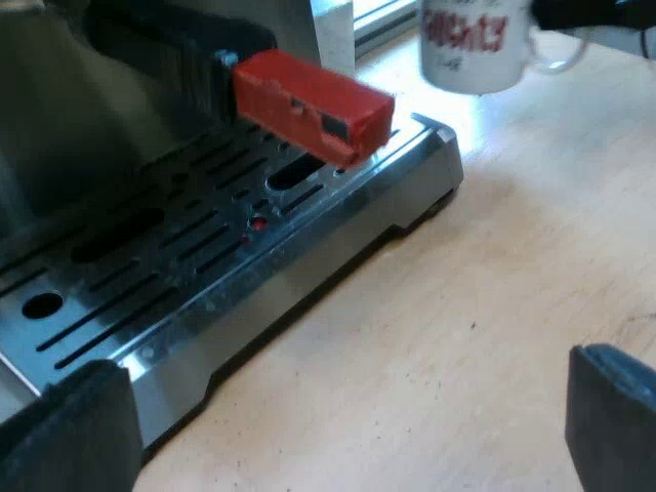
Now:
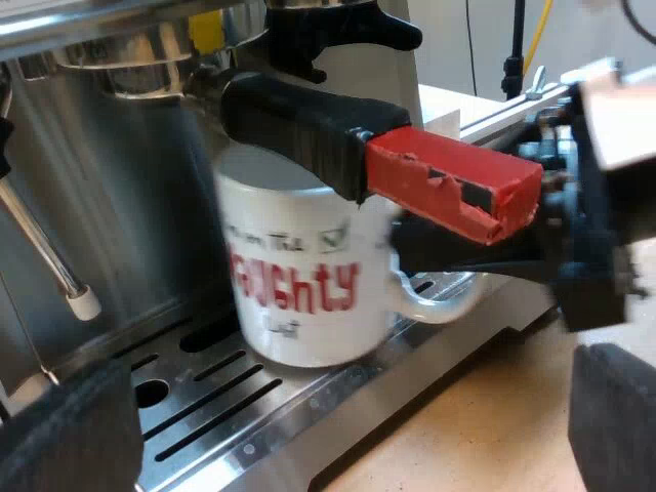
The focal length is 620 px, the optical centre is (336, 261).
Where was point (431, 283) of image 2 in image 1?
[321, 186]
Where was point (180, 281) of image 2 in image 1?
[67, 190]
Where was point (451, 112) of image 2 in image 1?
[344, 4]
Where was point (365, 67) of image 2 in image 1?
out of view
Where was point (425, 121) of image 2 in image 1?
[317, 14]
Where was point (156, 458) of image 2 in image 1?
[56, 366]
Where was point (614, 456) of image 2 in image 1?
on the gripper
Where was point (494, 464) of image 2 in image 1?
[379, 348]
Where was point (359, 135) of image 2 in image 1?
[224, 61]
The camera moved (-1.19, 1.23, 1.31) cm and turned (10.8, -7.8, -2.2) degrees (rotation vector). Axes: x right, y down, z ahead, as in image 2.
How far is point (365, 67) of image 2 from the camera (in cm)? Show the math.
Same point in image 1: out of view, so can't triangulate
Depth ≈ 38.2 cm
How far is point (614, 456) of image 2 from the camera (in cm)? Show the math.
Same point in image 1: it moves with the camera, so can't triangulate
Depth ≈ 10.0 cm
